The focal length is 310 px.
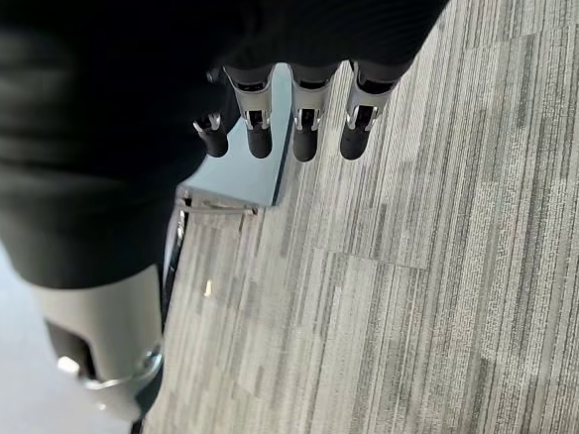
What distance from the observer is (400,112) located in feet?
2.487

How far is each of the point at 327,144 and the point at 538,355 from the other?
2.106ft

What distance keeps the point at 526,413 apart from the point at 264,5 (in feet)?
2.220

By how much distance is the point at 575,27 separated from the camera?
56.4 cm

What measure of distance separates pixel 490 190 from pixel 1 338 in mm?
1355

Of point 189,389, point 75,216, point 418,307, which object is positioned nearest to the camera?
point 75,216

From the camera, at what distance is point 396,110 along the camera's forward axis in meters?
0.768

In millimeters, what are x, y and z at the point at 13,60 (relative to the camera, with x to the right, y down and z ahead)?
(-39, -22, 44)

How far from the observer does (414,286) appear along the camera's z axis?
0.652 m

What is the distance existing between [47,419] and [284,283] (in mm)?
952

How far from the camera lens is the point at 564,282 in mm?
505

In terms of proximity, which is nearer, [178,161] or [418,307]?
[178,161]

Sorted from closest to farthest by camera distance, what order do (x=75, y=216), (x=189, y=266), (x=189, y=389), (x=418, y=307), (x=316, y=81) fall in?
(x=75, y=216) → (x=316, y=81) → (x=418, y=307) → (x=189, y=389) → (x=189, y=266)

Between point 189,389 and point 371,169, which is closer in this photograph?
point 371,169

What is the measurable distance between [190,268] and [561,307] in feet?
3.530

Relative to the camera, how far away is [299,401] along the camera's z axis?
2.545 ft

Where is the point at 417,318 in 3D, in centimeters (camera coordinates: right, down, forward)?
(25.9, 20.5, 63.6)

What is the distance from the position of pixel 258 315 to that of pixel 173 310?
482 millimetres

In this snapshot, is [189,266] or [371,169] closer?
[371,169]

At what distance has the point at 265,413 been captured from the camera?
841 millimetres

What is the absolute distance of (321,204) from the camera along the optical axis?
85.9 centimetres

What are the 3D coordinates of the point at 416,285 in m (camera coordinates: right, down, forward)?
(0.261, 0.142, 0.649)

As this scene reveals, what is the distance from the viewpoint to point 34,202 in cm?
5.5
